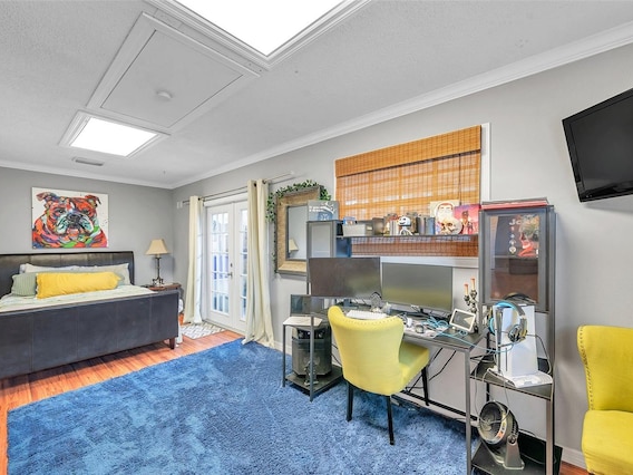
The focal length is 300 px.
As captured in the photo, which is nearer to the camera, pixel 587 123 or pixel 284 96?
pixel 587 123

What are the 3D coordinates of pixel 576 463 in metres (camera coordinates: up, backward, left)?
(-1.37, -1.74, -1.58)

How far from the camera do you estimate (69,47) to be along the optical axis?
1807 millimetres

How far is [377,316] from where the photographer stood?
2.27 m

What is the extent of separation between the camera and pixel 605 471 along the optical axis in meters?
1.25

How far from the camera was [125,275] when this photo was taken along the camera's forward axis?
4.93 meters

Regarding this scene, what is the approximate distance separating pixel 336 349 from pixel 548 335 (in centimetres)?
191

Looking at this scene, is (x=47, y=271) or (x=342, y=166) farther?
(x=47, y=271)

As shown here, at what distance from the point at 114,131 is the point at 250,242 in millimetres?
1860

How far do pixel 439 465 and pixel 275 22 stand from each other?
2.69 meters

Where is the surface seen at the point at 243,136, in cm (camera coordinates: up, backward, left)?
(110, -328, 79)

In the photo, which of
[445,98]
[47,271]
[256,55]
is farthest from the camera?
[47,271]

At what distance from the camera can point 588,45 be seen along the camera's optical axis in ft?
5.45

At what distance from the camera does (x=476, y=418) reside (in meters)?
2.11

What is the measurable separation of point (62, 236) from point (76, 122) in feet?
9.00

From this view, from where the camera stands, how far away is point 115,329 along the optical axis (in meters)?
3.43

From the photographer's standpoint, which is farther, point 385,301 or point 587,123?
point 385,301

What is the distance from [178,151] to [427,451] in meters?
3.94

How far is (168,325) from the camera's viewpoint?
12.5 ft

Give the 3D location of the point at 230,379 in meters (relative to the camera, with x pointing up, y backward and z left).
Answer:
(-1.38, -2.93, 0.83)

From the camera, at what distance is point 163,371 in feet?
10.4

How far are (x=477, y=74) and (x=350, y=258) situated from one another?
1.65 m

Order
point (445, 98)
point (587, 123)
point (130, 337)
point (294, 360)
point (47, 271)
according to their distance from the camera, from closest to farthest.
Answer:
1. point (587, 123)
2. point (445, 98)
3. point (294, 360)
4. point (130, 337)
5. point (47, 271)
